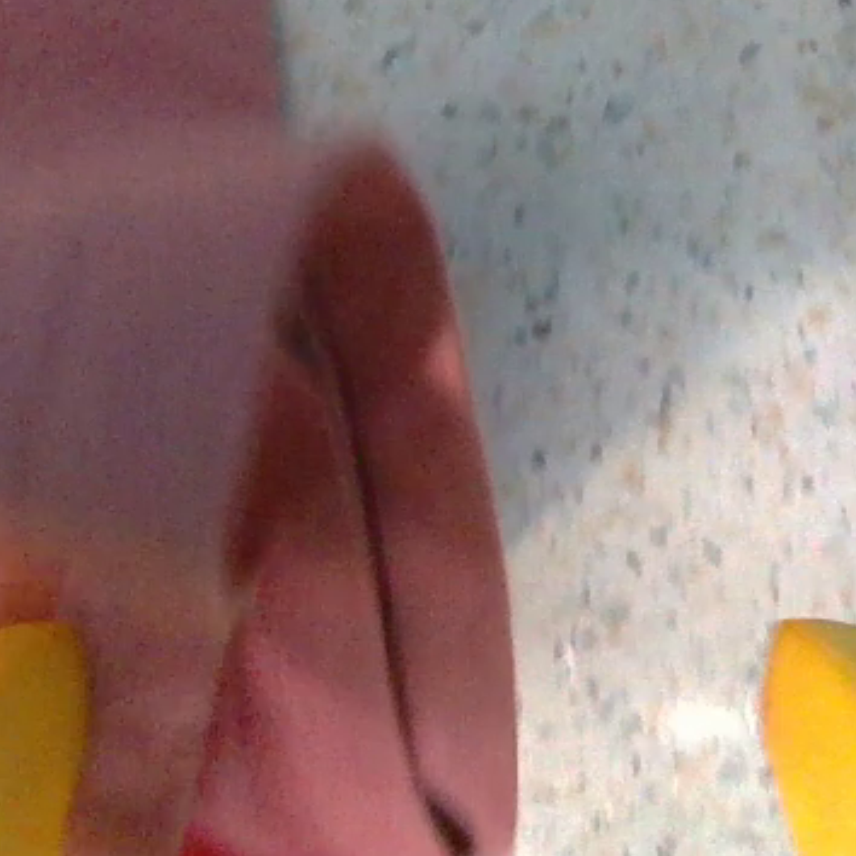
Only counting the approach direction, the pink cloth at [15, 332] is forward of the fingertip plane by 2.3 cm.
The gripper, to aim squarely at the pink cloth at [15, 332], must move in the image up.
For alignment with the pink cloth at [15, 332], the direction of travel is left.
